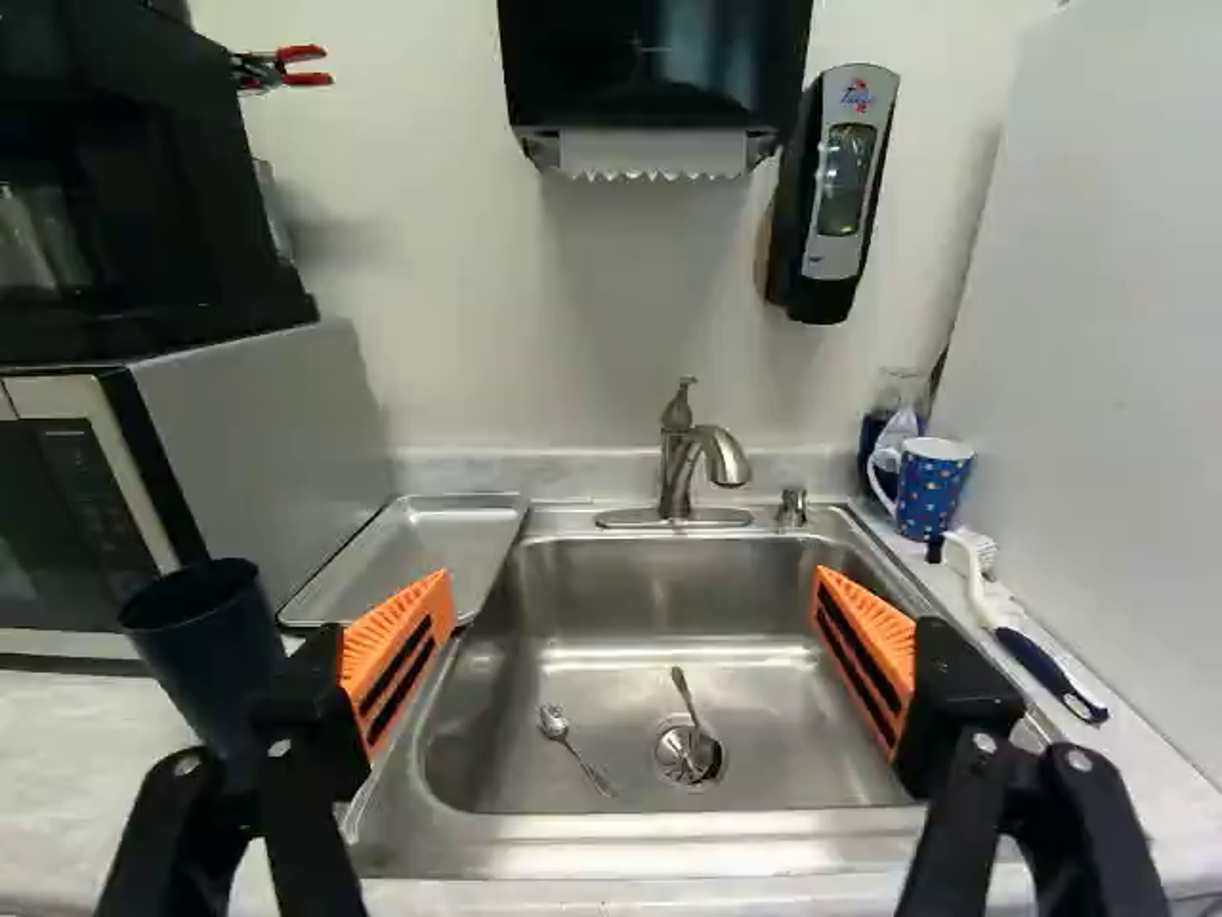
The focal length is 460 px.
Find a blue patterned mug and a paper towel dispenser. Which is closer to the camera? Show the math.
Blue patterned mug: pixel (936, 467), depth ~ 63.8 cm
Paper towel dispenser: pixel (673, 90), depth ~ 43.4 cm
Comparison: 43.4 < 63.8
Closer to the camera: paper towel dispenser
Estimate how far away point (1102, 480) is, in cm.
46.3
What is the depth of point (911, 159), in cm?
64.3
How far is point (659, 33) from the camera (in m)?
0.41
